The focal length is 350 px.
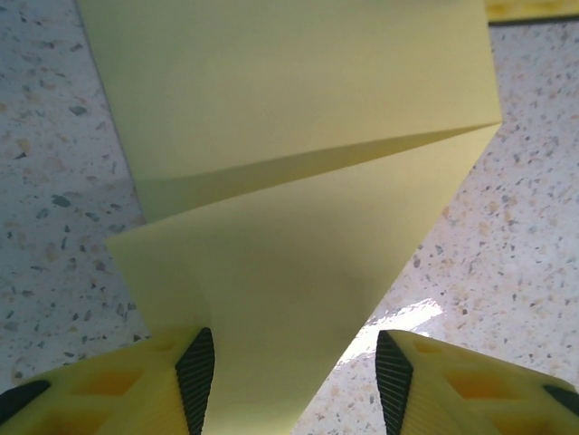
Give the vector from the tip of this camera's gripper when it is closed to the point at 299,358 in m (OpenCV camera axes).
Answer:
(0.002, 0.011, 0.020)

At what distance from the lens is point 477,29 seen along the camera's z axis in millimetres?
123

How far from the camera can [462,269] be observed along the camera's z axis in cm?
12.8

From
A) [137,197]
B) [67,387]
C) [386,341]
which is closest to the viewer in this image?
[67,387]

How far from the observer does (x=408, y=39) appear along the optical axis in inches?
4.65

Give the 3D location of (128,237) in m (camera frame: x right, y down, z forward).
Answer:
(-0.047, 0.006, 0.102)

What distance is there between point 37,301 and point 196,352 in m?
0.06

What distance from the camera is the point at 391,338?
0.08 m

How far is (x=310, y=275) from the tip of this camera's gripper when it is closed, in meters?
0.03

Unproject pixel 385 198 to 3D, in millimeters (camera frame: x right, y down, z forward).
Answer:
(32, -6, 116)

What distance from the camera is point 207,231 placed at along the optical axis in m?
0.10

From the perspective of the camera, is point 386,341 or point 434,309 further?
point 434,309

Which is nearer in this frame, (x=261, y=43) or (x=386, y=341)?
(x=386, y=341)

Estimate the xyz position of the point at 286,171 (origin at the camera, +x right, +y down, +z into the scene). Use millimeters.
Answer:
(-1, -14, 113)

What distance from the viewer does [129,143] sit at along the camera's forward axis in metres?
0.10

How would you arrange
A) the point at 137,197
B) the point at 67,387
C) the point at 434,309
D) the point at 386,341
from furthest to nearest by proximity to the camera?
the point at 434,309
the point at 137,197
the point at 386,341
the point at 67,387

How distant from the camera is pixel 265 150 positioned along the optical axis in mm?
111

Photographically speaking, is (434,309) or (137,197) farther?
(434,309)

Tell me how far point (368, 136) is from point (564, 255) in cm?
9.5

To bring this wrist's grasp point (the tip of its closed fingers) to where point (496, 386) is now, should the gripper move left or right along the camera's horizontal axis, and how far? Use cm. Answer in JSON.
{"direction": "right", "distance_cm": 3.7}

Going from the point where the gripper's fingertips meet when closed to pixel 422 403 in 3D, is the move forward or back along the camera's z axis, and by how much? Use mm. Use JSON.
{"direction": "back", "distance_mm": 31}

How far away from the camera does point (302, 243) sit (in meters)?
0.11

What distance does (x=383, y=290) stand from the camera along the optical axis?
0.386ft

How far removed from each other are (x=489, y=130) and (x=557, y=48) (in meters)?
0.05

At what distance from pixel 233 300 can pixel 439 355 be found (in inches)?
2.34

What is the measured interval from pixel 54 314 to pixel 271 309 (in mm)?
63

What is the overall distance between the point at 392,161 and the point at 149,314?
8.9 cm
